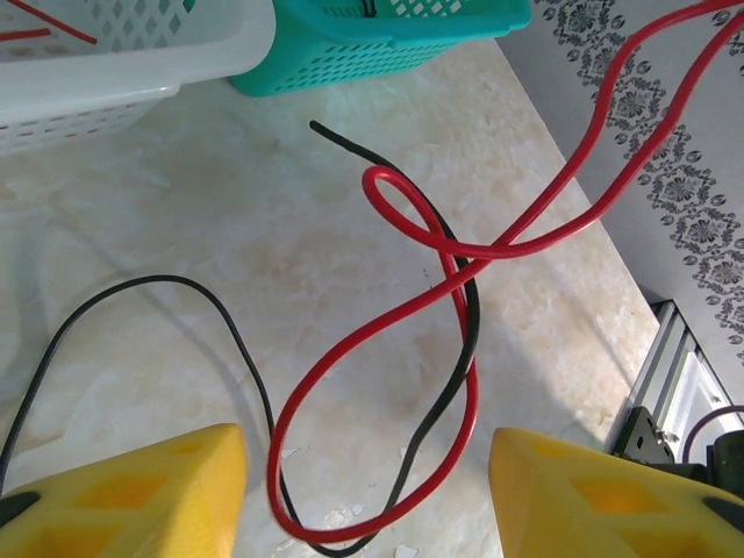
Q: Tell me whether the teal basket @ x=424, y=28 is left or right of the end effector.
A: right
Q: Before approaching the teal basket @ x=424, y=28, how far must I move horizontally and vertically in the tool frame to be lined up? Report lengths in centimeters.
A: right: 3.2 cm and up: 8.9 cm
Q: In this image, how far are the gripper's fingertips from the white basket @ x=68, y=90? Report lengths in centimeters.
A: ~13.3 cm
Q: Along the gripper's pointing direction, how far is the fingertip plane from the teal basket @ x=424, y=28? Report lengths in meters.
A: ~0.226 m
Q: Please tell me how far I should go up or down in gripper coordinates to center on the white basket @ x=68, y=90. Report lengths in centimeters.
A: up: 6.4 cm
